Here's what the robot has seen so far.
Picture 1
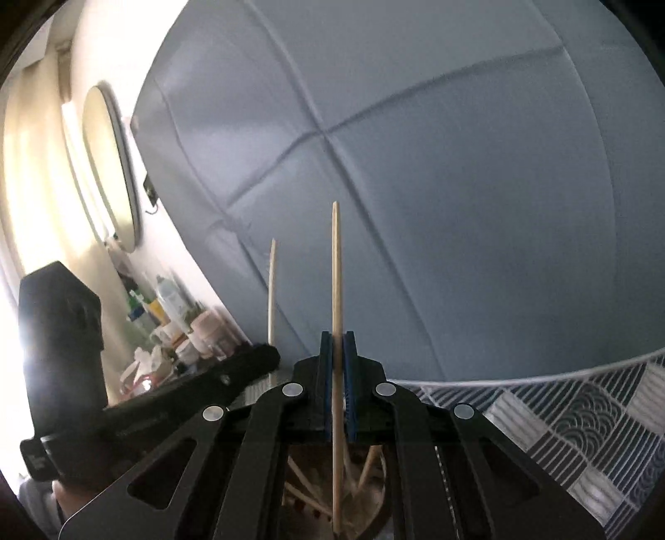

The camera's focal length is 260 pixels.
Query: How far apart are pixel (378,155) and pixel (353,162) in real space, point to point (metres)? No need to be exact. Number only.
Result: 0.02
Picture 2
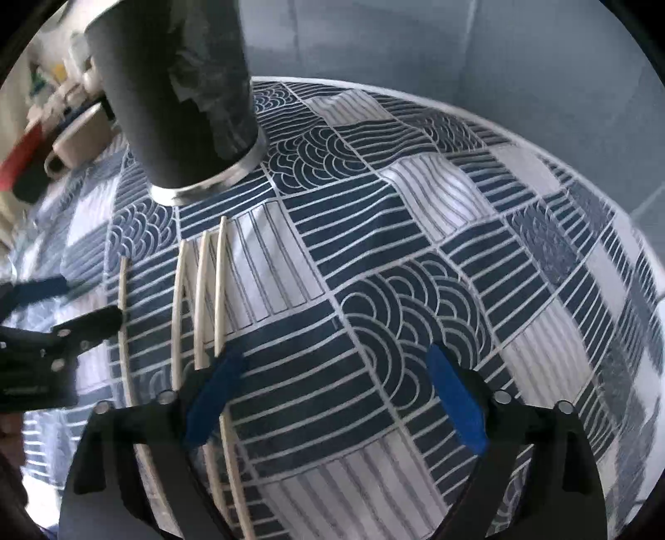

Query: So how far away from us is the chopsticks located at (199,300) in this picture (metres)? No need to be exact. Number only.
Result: 0.13
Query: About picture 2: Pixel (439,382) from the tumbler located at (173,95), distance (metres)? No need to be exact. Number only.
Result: 0.20
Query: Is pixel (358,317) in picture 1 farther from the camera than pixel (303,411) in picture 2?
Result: yes
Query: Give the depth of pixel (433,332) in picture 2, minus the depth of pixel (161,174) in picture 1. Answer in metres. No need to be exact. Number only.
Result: -0.24
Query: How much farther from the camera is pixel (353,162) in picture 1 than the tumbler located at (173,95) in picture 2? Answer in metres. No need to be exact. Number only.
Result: 0.09
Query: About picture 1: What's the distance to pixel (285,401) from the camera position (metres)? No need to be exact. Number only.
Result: 0.07
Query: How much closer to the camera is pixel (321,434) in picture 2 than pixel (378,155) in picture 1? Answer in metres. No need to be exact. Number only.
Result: 0.08
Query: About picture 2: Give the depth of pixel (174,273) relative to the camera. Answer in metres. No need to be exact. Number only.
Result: 0.14
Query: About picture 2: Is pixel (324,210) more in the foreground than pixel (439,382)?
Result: no
